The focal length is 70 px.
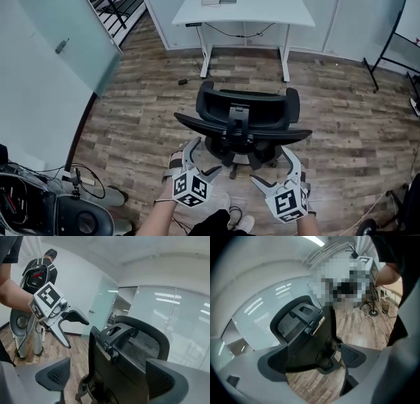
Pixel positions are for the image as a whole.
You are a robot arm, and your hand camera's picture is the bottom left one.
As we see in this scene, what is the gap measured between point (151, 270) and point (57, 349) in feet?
10.89

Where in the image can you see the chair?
(121, 370)

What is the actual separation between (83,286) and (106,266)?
120.3 centimetres

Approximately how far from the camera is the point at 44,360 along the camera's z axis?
81.3 centimetres

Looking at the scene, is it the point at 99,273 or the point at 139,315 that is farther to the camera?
the point at 99,273

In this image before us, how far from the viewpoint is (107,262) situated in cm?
223.7

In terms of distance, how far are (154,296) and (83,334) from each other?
2.48m

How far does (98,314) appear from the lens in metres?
2.54

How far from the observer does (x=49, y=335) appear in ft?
5.14

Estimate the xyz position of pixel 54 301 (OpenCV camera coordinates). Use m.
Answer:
(-0.131, -0.049, 0.154)

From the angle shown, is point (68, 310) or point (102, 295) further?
point (102, 295)

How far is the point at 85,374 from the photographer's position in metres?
0.96

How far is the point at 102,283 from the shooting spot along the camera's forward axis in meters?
2.33

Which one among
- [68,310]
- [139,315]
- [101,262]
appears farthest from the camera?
[101,262]

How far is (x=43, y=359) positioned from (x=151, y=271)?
3391 mm

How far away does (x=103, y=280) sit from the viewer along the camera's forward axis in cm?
231.6

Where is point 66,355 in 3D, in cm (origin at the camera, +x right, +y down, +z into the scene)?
(-81.1, 72.4, 120.3)

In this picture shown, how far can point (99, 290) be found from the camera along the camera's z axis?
91.80 inches
